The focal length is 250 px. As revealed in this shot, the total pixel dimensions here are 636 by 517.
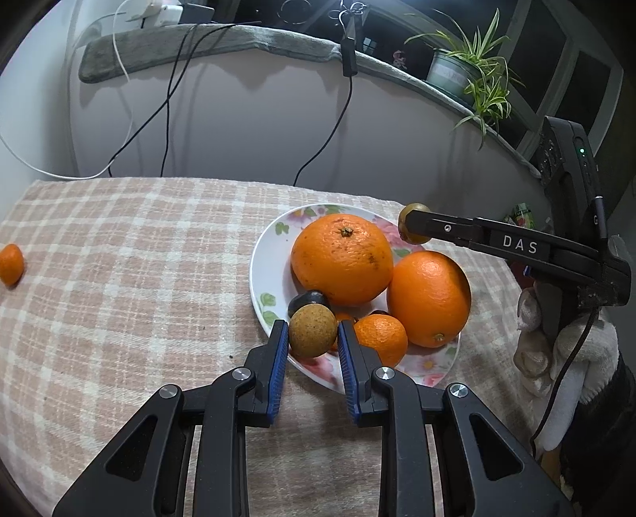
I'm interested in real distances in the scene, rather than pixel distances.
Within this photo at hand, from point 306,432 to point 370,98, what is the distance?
1.477 ft

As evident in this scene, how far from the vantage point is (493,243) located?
0.10 meters

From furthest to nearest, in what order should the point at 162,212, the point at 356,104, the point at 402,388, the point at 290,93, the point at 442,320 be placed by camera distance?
the point at 356,104 → the point at 290,93 → the point at 162,212 → the point at 442,320 → the point at 402,388

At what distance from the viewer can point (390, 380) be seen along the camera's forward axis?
73mm

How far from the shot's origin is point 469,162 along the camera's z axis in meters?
0.46

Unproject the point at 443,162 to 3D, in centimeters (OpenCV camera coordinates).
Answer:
(29.3, -22.9, 46.0)

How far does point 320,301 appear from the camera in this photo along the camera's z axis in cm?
14.9

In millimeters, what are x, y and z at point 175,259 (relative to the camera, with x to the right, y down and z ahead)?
(-112, -4, 176)

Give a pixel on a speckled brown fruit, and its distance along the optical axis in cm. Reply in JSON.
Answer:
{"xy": [312, 335], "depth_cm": 11.1}

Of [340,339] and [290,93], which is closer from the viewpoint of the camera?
[340,339]

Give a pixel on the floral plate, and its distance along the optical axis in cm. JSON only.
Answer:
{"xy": [258, 274], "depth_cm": 15.4}

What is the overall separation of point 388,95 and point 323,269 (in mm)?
368

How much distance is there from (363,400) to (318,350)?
0.05 m

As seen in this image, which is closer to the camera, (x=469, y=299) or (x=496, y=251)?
(x=496, y=251)

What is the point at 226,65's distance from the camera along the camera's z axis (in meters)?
0.26

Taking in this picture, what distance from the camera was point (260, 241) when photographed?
0.17m

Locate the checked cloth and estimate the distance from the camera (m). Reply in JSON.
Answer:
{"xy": [119, 278], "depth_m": 0.147}

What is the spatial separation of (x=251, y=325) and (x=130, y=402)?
0.332ft

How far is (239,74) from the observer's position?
0.893ft

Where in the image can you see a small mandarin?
(11, 265)

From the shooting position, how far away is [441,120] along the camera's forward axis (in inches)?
14.82
